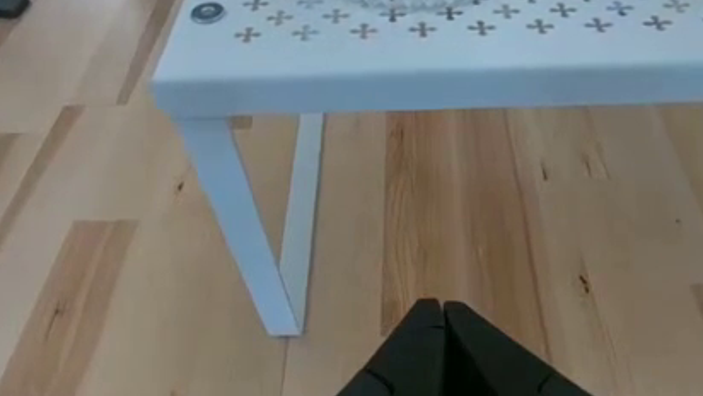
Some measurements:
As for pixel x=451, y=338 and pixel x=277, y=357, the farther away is pixel x=277, y=357.
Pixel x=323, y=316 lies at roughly 27 centimeters from the camera.
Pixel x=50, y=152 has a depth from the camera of 35 centimeters.
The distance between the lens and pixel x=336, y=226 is 30 centimeters.
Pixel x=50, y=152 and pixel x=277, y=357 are 21 centimeters apart.
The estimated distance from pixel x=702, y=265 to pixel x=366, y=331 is 17 centimeters.
